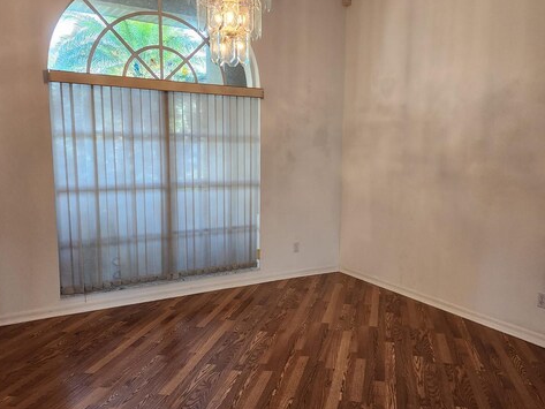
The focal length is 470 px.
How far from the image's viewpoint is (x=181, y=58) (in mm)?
4258

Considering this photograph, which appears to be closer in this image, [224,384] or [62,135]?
[224,384]

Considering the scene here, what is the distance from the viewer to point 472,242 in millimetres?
3766

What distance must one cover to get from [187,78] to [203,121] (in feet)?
1.30

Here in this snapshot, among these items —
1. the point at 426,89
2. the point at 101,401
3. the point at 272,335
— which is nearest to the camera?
the point at 101,401

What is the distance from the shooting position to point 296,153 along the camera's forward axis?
4.90 m

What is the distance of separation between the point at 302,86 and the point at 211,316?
8.15ft

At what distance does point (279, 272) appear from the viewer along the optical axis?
16.3ft

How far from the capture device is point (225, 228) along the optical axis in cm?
460

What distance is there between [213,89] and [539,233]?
297 centimetres

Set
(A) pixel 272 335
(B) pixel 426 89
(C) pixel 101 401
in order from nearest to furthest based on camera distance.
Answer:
(C) pixel 101 401
(A) pixel 272 335
(B) pixel 426 89

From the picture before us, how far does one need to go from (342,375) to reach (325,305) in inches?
49.8

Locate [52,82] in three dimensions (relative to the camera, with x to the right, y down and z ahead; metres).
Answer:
(-1.67, -0.93, 3.71)

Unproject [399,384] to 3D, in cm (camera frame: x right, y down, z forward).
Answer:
(77, 109, 277)

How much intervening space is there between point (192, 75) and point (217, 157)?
0.76 meters

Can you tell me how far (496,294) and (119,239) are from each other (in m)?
3.16

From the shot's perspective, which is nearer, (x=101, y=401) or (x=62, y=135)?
(x=101, y=401)

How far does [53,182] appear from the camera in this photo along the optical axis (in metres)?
3.80

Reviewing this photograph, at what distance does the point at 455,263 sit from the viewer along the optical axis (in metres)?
3.93

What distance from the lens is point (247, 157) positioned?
4.63 metres

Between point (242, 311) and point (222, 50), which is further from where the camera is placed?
point (242, 311)

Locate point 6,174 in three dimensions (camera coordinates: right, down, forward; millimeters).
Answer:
(-1986, -223, 3654)

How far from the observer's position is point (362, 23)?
15.8 ft
